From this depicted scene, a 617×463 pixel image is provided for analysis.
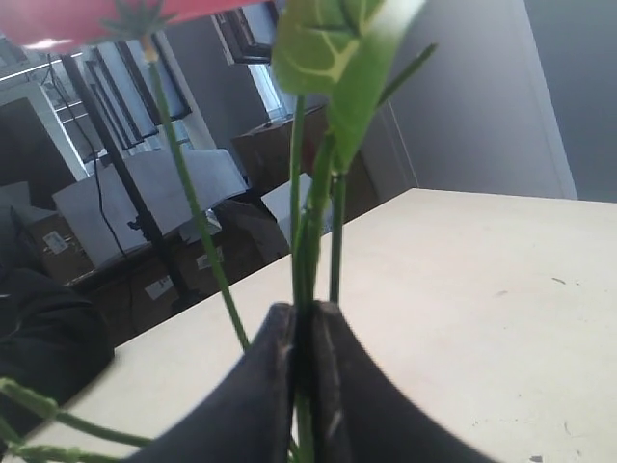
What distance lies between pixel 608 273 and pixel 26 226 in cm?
252.5

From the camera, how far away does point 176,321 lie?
2.333 feet

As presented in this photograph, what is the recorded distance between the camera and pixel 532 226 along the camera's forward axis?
55.1 centimetres

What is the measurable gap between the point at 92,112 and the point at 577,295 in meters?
1.390

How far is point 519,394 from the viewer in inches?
12.88

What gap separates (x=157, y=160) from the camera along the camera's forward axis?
2367 millimetres

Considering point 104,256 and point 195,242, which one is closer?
point 104,256

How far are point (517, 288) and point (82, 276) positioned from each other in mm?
2097

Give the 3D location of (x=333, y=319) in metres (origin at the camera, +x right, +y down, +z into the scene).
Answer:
(0.006, 0.024, 0.105)

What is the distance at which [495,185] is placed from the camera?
1210mm

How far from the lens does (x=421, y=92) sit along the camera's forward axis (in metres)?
1.336

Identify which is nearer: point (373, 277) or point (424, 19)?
point (373, 277)

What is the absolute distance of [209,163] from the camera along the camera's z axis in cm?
246.8

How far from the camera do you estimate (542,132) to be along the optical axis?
3.278ft

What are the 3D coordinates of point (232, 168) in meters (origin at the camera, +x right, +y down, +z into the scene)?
(-0.393, -0.228, 2.500)

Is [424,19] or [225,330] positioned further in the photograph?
[424,19]

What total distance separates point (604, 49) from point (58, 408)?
0.971 meters
